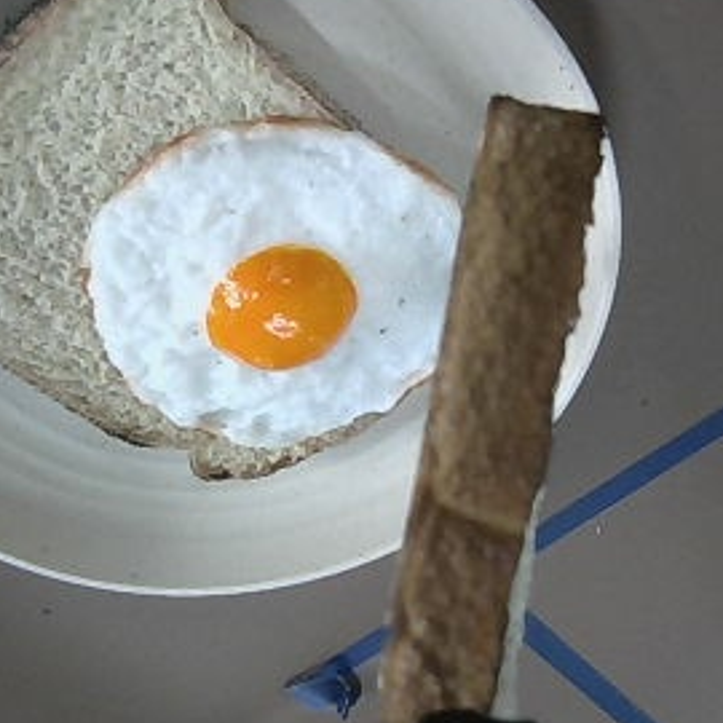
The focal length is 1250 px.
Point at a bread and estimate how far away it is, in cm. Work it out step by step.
Pixel: (536, 164)
Edges: (427, 426), (550, 448)
Apparent size = sqrt((550 - 427)**2 + (448 - 426)**2) = 125 px
True size ~ 1.7 cm
Depth = focal length * true size / apparent size = 1250 * 1.7 / 125 = 17.0 cm
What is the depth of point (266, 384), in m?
0.31
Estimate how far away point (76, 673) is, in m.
0.40
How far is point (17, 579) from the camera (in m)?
0.37
